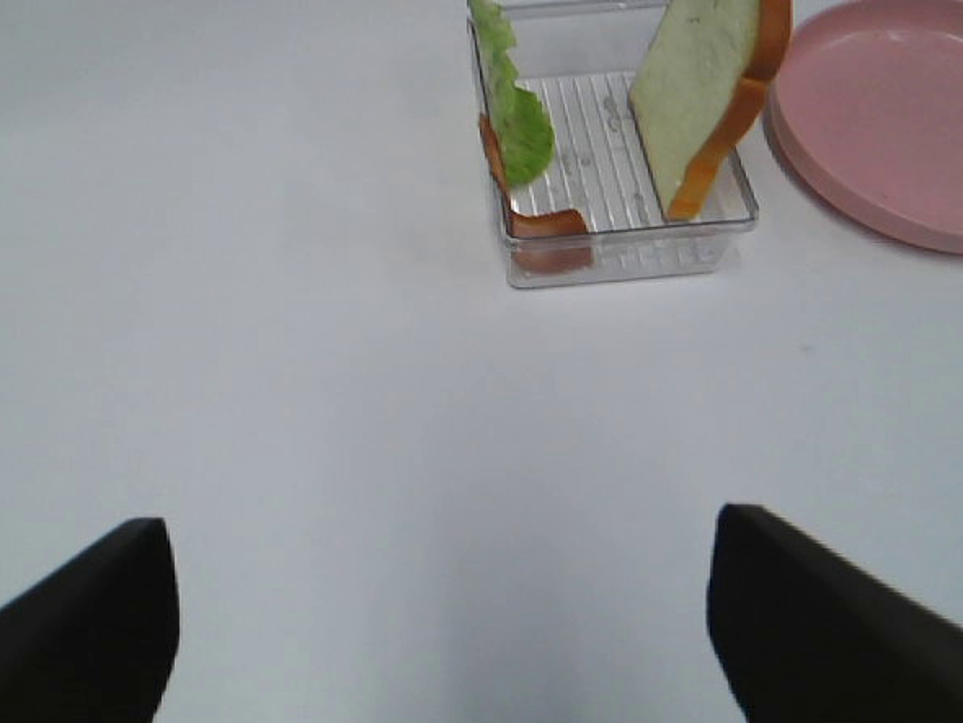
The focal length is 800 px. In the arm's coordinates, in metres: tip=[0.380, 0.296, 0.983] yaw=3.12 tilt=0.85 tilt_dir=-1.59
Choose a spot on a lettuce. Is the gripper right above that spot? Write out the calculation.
Lettuce: at (518, 118)
Going straight down, the gripper lands at: (425, 711)
Offset right in the picture ~ 0.053 m
Offset up in the picture ~ 0.335 m
Picture right, in the arm's axes = (cos(yaw), sin(yaw)) = (cos(3.12), sin(3.12)) = (-1.000, 0.022)
Picture up, in the arm's axes = (-sin(yaw), cos(yaw)) = (-0.022, -1.000)
Move = offset right * picture right + offset up * picture up = 0.053 * (-1.000, 0.022) + 0.335 * (-0.022, -1.000) = (-0.060, -0.334) m
Goal = tip + move = (0.380, 0.296) + (-0.060, -0.334) = (0.320, -0.038) m
Distance to move = sqrt((-0.060)**2 + (-0.334)**2) = 0.339 m
Lined up (within 0.02 m)? 0.339 >= 0.02, so no
